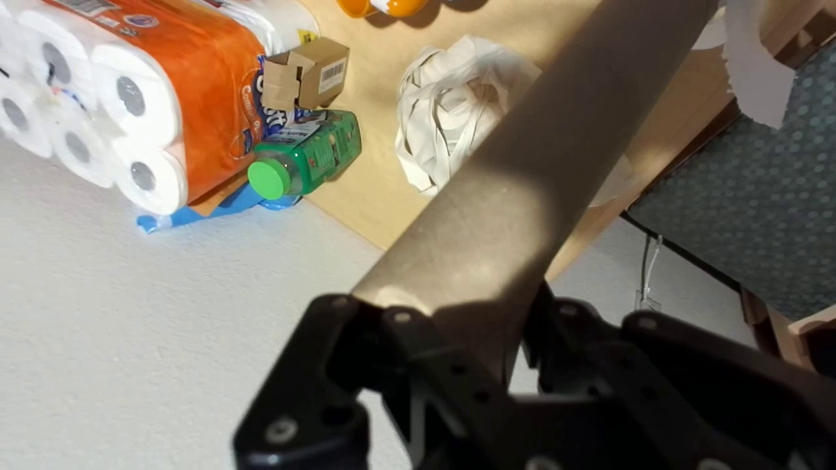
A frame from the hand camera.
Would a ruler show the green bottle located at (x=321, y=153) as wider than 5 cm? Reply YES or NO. YES
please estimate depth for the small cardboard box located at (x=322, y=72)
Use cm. 68.6 cm
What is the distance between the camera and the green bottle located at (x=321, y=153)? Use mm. 699 mm
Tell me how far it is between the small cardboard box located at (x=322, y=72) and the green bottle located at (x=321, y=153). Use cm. 11.4 cm
